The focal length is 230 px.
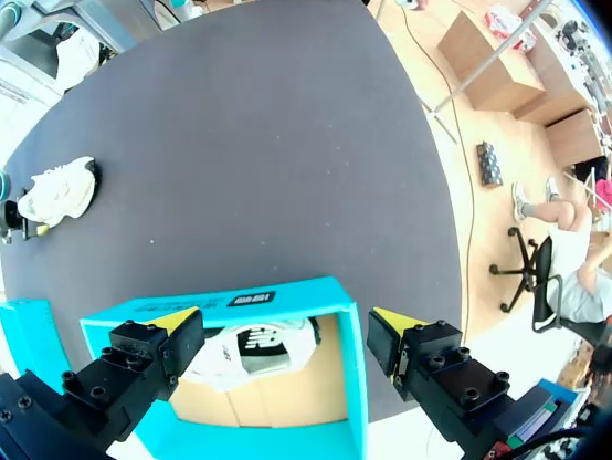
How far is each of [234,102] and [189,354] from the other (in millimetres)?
387

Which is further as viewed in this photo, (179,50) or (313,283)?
(179,50)

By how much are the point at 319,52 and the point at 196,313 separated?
46.3cm

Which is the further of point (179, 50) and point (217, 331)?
point (179, 50)

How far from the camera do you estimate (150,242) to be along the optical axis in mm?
338

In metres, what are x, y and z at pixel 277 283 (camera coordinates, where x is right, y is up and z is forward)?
(-0.042, -0.081, 0.343)

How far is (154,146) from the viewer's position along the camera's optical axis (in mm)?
341

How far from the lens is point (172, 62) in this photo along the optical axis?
1.131 ft

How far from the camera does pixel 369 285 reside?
346 millimetres

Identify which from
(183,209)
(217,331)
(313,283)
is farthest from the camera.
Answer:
(183,209)

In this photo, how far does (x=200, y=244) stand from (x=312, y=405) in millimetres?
343

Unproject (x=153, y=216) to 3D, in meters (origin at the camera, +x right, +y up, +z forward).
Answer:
(-0.261, 0.022, 0.339)

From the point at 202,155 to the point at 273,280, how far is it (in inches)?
9.12

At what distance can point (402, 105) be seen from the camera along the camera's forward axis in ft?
1.162

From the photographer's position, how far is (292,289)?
0.296 meters

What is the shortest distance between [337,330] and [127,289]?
384mm

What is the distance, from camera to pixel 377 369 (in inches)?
13.48

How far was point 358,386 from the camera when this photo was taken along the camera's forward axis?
0.210 m

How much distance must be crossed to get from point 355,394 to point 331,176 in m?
0.309

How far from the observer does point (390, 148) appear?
35.2cm

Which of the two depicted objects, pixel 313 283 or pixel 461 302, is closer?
pixel 313 283

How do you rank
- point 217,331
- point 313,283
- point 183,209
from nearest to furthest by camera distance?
point 217,331
point 313,283
point 183,209

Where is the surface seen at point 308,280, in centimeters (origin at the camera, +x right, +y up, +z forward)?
(0.5, -7.4, 33.9)
